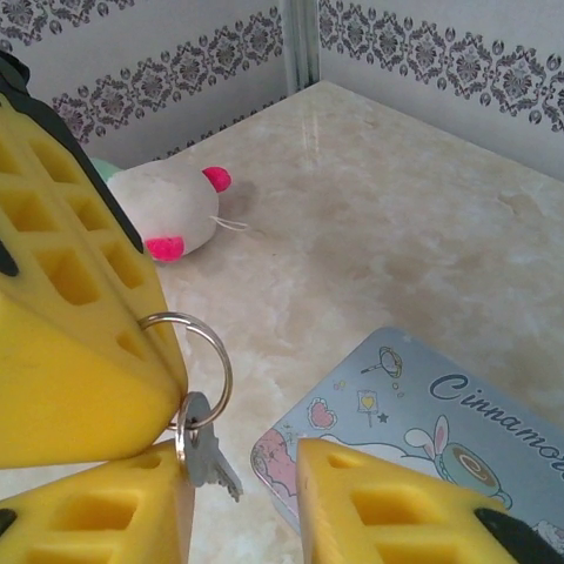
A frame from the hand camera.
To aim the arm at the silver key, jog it 0.9 cm left and 0.7 cm up.
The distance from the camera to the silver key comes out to 8.7 cm.
